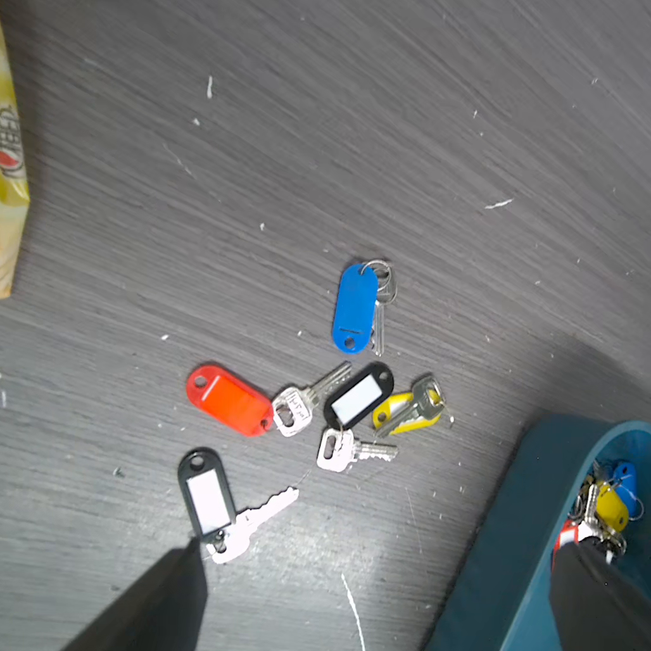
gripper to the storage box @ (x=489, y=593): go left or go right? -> Right
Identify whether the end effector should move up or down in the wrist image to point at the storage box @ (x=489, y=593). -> Down
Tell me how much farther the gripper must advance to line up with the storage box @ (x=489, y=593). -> 10.1 centimetres
